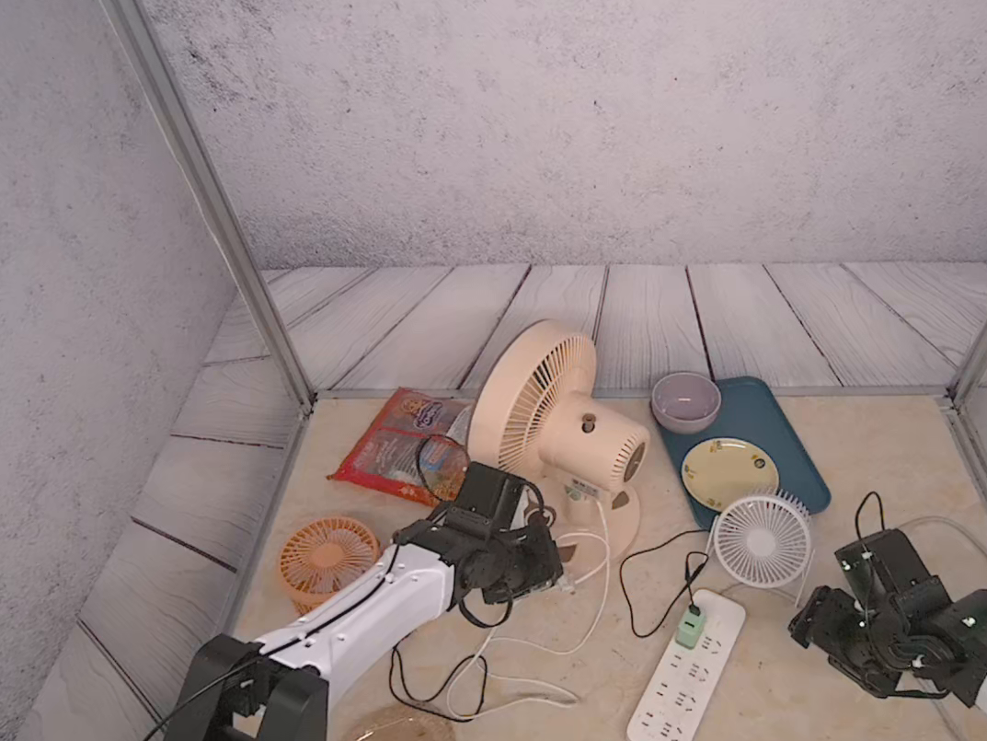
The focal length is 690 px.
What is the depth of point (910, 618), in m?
0.595
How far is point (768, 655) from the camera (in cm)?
91.8
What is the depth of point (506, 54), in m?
0.855
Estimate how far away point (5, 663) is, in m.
0.637
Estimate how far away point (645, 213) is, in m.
1.016
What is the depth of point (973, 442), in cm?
122.0
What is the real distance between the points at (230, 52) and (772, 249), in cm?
76.8
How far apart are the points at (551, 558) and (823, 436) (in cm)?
60.1
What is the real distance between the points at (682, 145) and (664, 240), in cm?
14.8
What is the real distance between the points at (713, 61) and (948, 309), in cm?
57.9
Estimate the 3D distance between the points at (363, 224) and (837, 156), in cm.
68.0
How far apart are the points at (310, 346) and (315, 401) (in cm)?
11.6
